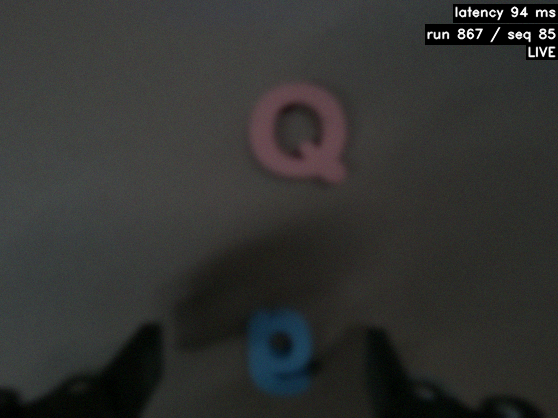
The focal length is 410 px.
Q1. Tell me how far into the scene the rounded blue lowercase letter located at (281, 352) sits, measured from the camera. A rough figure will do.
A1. 160 millimeters

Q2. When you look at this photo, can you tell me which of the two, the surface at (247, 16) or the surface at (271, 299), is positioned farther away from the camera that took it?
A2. The surface at (271, 299)

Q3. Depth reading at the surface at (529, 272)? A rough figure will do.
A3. 154 millimeters

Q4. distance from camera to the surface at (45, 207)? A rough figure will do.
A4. 153 millimeters

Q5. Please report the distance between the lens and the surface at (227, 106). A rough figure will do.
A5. 143 millimeters

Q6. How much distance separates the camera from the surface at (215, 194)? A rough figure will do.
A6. 150 millimeters

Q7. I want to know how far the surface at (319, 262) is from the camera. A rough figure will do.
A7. 154 millimeters

